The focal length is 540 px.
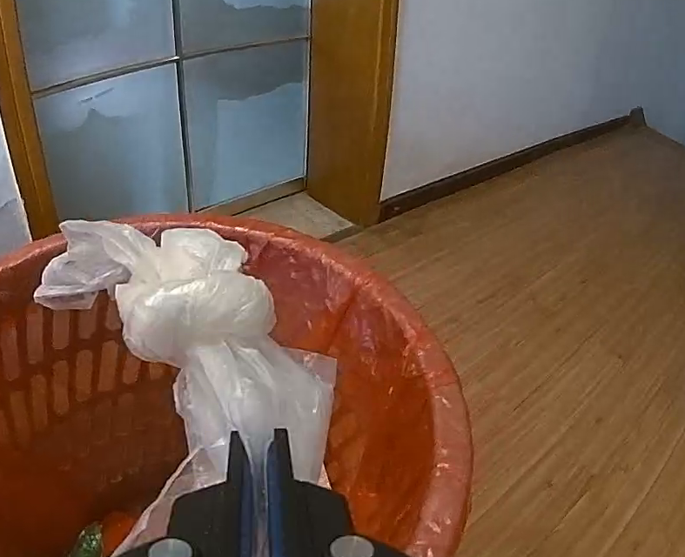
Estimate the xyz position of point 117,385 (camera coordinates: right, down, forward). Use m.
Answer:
(-0.155, 0.073, 0.342)

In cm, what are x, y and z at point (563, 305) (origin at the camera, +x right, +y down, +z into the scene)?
(67.3, 7.2, 152.4)

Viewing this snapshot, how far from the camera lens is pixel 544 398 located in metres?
1.22

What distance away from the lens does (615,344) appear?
141.4cm

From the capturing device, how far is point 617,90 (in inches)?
107.69

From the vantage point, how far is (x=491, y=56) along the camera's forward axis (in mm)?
1767

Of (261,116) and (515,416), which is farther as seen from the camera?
(261,116)

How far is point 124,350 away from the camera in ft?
1.10

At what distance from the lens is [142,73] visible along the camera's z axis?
4.129ft

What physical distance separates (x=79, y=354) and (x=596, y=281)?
1690 mm

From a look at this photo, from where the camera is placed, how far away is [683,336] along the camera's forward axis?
1484 millimetres

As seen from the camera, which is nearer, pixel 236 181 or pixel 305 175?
pixel 236 181

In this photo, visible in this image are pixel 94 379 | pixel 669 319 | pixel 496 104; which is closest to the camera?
pixel 94 379

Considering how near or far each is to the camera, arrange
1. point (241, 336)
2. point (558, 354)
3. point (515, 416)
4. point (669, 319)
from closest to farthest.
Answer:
point (241, 336) → point (515, 416) → point (558, 354) → point (669, 319)

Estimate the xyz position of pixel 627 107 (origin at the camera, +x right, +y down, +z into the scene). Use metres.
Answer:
(1.851, -1.099, 2.958)

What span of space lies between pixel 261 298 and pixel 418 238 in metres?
1.62

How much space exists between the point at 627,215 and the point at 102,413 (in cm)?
230.7

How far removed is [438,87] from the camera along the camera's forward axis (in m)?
1.65

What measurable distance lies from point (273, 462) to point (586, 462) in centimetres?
118.7

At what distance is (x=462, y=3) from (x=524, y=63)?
0.53 m

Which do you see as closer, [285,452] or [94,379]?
[285,452]

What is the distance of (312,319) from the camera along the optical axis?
0.993 feet

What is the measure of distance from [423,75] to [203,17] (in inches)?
26.82
